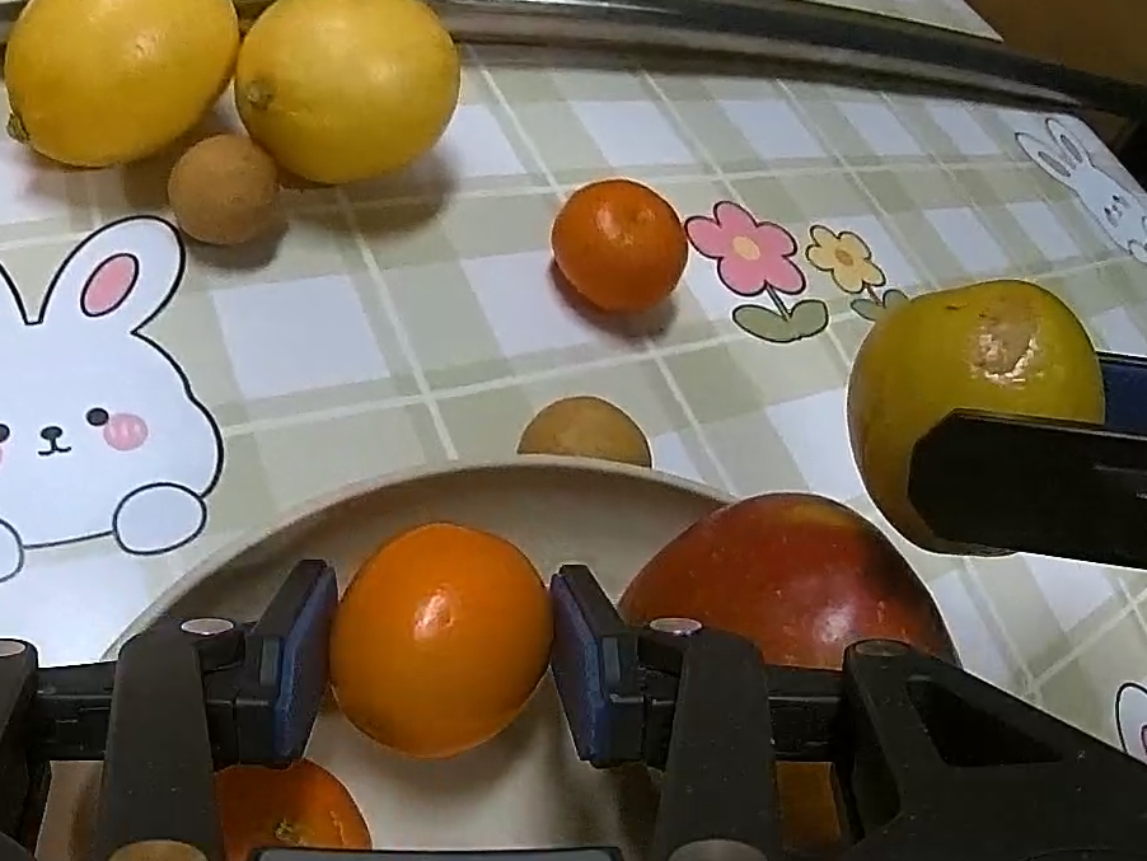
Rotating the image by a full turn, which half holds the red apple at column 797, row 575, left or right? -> right
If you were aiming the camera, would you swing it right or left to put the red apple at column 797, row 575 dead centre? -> right
